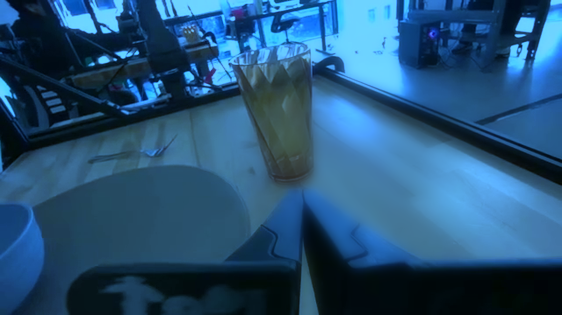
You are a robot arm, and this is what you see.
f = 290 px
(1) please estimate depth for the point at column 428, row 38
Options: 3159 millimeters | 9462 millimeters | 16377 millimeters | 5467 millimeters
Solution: 3159 millimeters
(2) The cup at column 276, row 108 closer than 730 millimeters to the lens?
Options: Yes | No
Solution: Yes
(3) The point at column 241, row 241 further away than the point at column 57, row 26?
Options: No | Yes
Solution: No
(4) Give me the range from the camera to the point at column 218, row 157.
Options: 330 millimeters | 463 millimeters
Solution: 463 millimeters
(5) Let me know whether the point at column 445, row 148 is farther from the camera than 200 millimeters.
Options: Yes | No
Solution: Yes
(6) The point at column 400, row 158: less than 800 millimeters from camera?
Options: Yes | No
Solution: Yes
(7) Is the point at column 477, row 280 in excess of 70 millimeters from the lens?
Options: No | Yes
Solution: No
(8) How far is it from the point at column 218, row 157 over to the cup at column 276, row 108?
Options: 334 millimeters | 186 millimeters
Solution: 186 millimeters
